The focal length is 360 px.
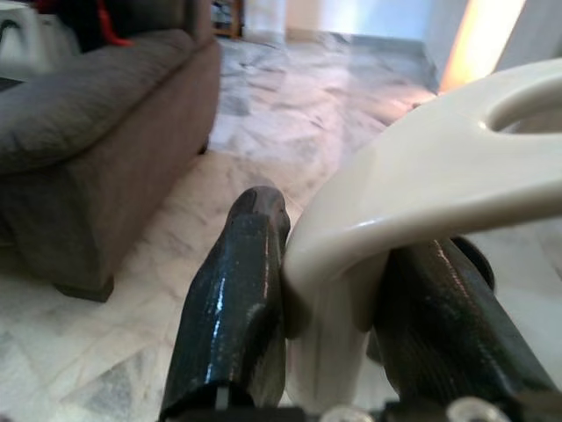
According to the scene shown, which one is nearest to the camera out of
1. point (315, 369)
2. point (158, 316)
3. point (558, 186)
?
point (558, 186)

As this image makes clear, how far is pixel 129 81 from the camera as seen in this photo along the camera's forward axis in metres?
0.813

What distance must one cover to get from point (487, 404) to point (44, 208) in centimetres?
91.6

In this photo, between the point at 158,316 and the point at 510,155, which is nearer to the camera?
the point at 510,155

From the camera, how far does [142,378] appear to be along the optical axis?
80.1cm

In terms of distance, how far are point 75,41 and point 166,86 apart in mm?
273

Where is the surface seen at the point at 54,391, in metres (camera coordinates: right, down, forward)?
(-0.494, 0.402, 0.775)

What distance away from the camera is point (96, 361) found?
822mm

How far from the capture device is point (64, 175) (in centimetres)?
76.3

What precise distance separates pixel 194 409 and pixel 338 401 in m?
0.043

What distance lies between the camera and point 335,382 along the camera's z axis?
91 millimetres

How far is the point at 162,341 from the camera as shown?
0.865 meters

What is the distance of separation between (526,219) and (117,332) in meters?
0.974

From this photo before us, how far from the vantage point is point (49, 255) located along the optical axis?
0.816 meters

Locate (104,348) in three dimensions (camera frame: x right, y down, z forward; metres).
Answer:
(-0.422, 0.337, 0.844)

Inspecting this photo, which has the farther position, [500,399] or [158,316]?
[158,316]

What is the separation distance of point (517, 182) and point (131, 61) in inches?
36.85

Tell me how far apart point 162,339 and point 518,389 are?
0.912m

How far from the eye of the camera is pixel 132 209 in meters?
0.892

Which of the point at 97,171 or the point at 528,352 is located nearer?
the point at 528,352

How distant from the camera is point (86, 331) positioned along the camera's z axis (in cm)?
87.3

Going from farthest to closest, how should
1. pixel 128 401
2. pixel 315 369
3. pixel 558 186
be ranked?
1. pixel 128 401
2. pixel 315 369
3. pixel 558 186

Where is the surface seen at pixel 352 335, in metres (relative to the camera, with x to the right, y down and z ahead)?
(0.016, 0.028, 0.078)
